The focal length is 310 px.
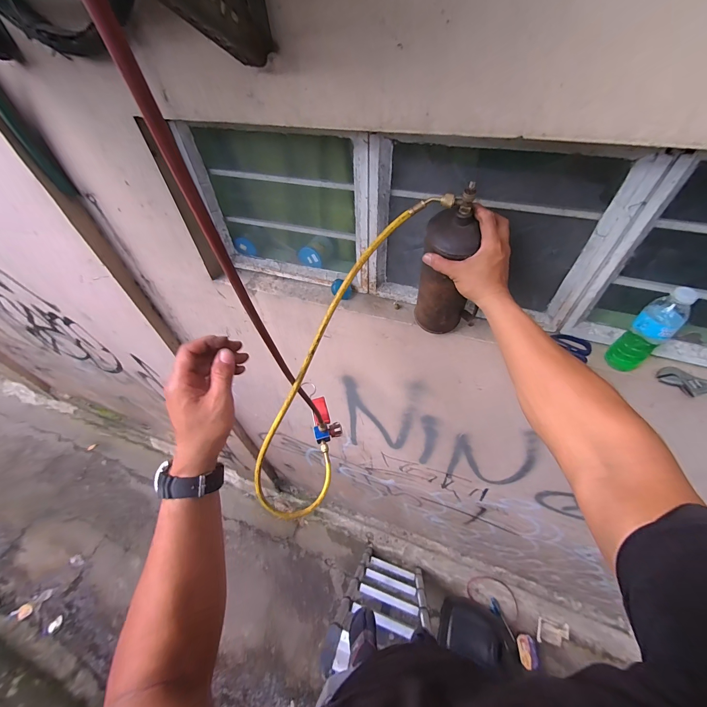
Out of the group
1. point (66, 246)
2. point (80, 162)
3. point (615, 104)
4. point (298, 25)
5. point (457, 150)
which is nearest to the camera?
point (615, 104)

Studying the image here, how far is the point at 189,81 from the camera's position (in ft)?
1.667

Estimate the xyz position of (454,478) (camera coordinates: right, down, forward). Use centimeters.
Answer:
(42.9, 53.1, 131.7)

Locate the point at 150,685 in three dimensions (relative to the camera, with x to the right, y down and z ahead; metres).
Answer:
(-0.181, 0.296, 0.277)

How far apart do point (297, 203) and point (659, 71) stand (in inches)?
26.66

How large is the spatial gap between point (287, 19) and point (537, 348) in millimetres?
529

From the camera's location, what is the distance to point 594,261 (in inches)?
21.91

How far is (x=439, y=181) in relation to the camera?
0.584m

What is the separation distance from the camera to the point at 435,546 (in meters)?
2.320

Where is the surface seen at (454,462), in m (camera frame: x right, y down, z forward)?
(0.395, 0.427, 1.213)

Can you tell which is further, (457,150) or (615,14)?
(457,150)

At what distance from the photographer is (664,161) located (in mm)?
430

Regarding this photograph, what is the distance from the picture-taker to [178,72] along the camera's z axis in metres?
0.502

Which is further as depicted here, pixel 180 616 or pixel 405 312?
pixel 405 312

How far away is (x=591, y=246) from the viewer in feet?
1.803

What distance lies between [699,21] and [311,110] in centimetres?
43.3

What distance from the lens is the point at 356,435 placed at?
136.6 centimetres

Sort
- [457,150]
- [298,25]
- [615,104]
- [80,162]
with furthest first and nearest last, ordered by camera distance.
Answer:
[80,162]
[457,150]
[298,25]
[615,104]

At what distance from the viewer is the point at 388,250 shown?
2.355ft

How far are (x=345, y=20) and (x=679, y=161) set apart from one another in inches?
18.95

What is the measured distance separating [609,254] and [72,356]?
2.913 m

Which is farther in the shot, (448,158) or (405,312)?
(405,312)

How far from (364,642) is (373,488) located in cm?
76.0
